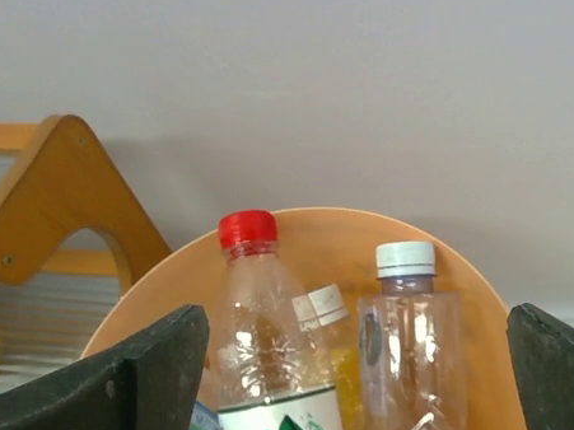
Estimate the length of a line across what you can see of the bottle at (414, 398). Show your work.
True span ≈ 5.3 cm
Edges: (362, 401), (465, 396)
Apparent span = sqrt((465 - 362)^2 + (401 - 396)^2) = 103 px
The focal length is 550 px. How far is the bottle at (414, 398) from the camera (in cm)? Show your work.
Depth = focal length * true span / apparent span = 550 * 5.3 / 103 = 28.3 cm
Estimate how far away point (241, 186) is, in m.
0.418
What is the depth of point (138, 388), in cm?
10.4
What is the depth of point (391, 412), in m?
0.277
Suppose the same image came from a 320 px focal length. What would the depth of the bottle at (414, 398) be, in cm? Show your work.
Depth = focal length * true span / apparent span = 320 * 5.3 / 103 = 16.5 cm
